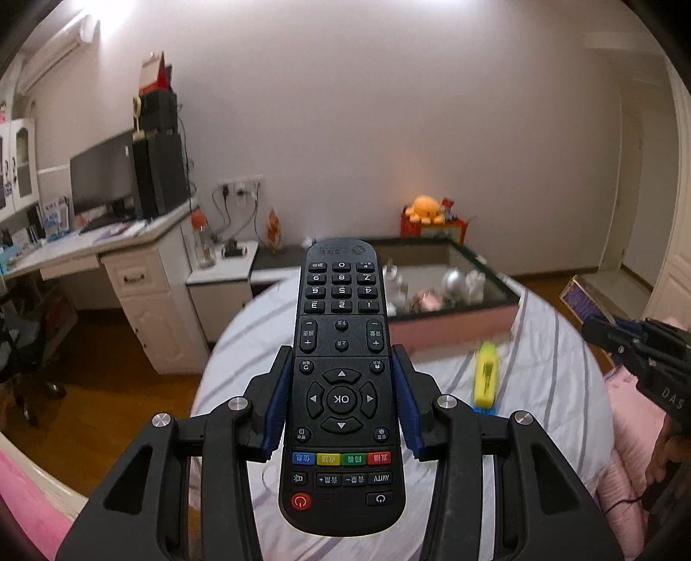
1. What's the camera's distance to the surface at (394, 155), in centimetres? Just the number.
128.0
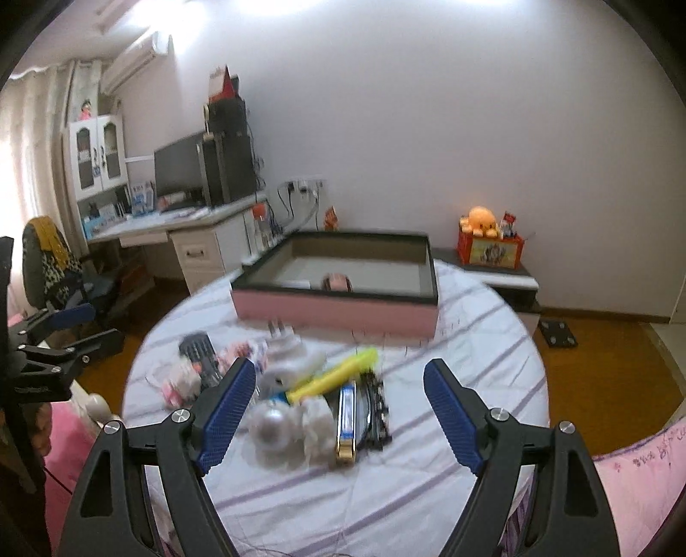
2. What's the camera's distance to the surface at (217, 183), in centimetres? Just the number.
114.5
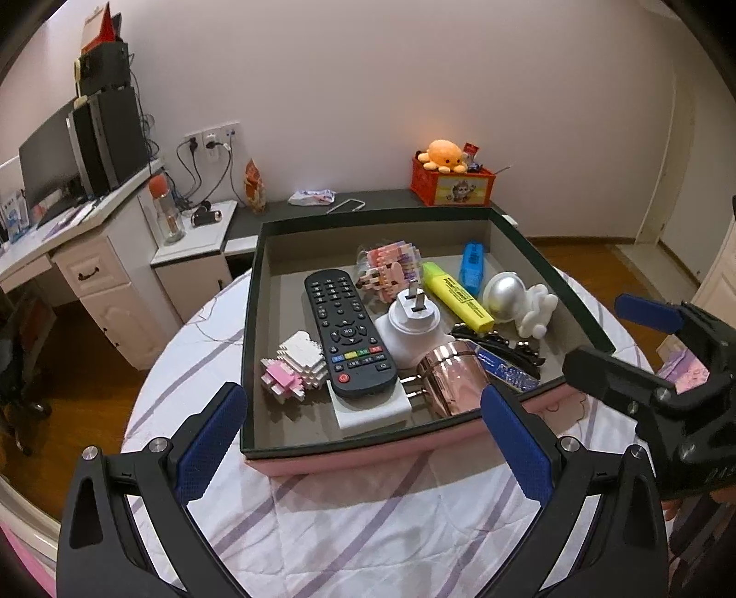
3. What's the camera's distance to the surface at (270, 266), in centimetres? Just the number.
29.8
